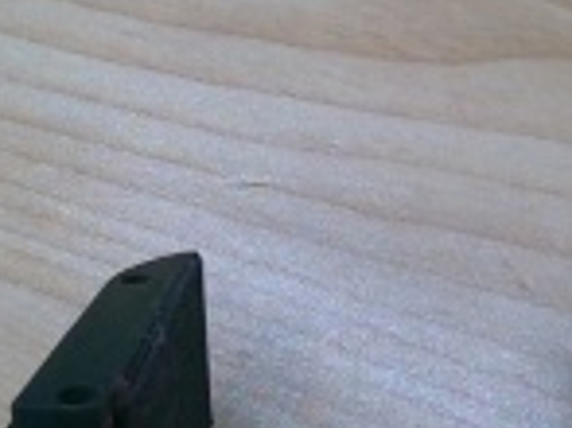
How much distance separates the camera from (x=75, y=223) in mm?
125

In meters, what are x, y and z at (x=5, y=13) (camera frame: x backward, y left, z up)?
(-0.151, 0.047, 0.033)

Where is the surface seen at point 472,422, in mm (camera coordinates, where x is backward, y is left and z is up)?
(-104, -24, -26)

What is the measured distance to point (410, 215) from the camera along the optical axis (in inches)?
4.81

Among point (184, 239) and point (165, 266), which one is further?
point (184, 239)

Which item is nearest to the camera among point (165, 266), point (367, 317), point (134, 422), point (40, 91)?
point (134, 422)

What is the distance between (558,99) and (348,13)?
0.038 metres

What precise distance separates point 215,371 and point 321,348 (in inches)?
0.56

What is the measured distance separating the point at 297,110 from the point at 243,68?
0.51 inches

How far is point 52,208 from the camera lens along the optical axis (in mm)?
127

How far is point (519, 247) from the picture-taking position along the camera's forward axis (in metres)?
0.118

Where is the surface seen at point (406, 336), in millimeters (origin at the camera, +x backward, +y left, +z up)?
(-111, -16, -16)

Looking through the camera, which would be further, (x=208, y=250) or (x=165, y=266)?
(x=208, y=250)

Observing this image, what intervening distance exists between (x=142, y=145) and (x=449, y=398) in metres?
0.061

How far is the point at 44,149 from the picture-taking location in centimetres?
13.3

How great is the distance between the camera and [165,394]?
0.249ft

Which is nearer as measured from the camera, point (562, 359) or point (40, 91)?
point (562, 359)

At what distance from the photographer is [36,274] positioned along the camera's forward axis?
0.121 metres

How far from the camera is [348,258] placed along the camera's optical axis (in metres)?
0.119

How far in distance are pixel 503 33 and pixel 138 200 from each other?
6.6cm

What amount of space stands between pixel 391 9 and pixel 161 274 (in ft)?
0.254

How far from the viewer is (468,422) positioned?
104 millimetres

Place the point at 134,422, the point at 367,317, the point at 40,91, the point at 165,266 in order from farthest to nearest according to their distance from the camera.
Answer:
the point at 40,91 > the point at 367,317 > the point at 165,266 > the point at 134,422
